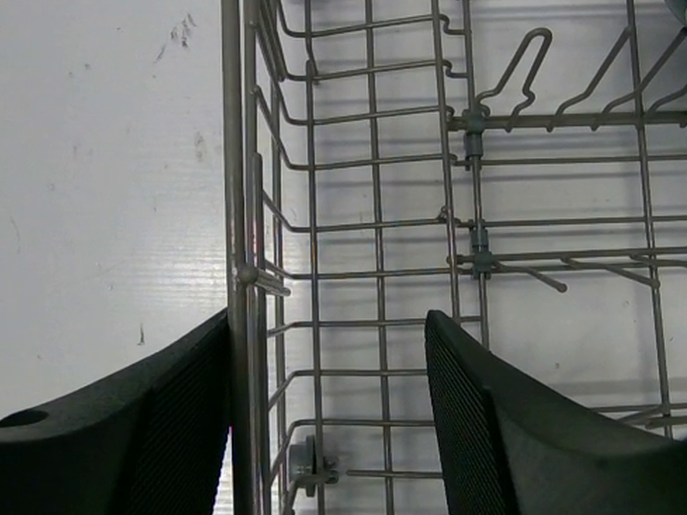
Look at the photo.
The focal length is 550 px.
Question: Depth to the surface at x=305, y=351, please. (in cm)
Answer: Approx. 35.7 cm.

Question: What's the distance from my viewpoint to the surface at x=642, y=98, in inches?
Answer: Approx. 14.6 in.

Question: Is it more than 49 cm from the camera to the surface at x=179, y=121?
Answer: No.

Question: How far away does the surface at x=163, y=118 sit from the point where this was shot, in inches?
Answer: Approx. 15.2 in.

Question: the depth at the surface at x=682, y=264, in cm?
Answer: Approx. 34.2 cm.

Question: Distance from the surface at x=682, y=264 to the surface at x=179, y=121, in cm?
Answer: Approx. 34.7 cm.

